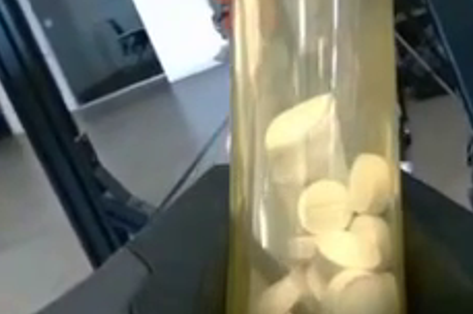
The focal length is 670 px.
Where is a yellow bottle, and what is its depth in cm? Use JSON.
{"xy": [317, 153], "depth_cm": 8.9}
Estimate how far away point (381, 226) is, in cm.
8.7
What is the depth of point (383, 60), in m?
0.097
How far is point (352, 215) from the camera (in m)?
0.087
